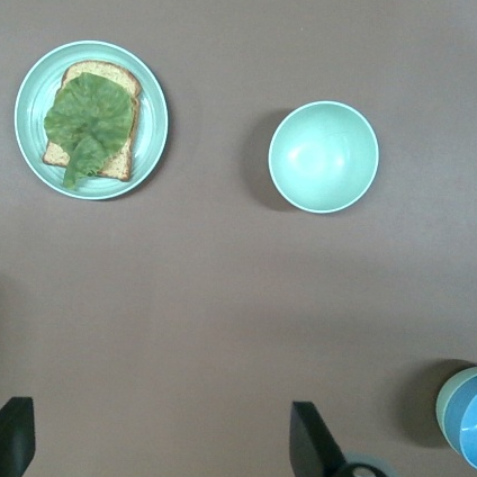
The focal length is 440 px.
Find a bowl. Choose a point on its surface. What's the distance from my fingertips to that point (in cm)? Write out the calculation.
Where the fingertips would meet: at (162, 425), depth ≈ 16.4 cm
Bowl: at (323, 149), depth ≈ 57.2 cm
Forward = object depth - fingertip depth = 57.2 - 16.4 = 40.8 cm
Right of the fingertips ≈ 18.5 cm
Down from the fingertips ≈ -20.8 cm
Straight-line distance = √(forward² + right² + down²) = √(40.8² + 18.5² + (-20.8)²) = 49.4 cm
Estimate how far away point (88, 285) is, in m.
0.61
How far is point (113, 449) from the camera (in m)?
0.65
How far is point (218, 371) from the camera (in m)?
0.63
